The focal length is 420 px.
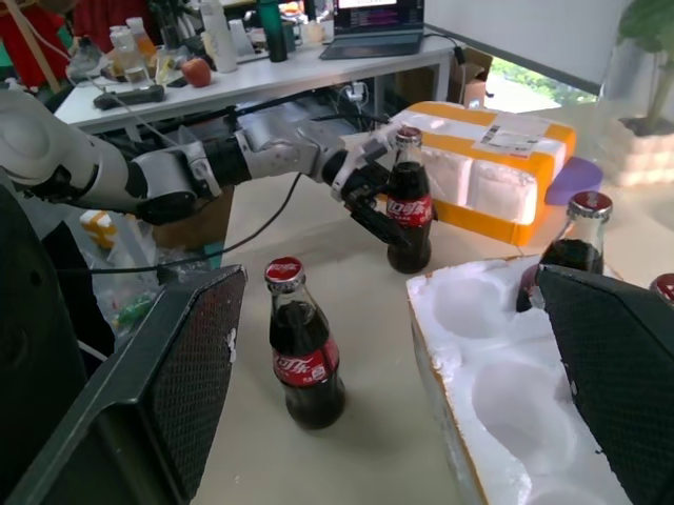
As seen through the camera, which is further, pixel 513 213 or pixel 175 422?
pixel 513 213

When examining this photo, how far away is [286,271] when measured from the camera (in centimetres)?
28.9

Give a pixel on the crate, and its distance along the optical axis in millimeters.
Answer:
[496,368], 296 millimeters

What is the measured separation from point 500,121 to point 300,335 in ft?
1.48

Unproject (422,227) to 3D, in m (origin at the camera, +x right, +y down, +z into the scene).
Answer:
(0.101, -0.027, 0.466)

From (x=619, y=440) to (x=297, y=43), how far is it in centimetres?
174.6

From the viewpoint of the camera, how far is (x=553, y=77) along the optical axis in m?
1.07

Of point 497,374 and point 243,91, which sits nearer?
point 497,374

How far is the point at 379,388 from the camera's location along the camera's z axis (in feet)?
1.28

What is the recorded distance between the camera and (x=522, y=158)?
1.644 ft

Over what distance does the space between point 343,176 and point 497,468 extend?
0.31 m

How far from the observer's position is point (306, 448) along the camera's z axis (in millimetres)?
355

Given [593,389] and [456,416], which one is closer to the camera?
[593,389]

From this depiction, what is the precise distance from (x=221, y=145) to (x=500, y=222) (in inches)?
13.65

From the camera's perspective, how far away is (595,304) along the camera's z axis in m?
0.08

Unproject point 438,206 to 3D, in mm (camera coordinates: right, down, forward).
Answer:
(142, -61, 560)

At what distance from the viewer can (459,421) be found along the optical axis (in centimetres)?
26.5

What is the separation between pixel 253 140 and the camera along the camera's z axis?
1.530ft
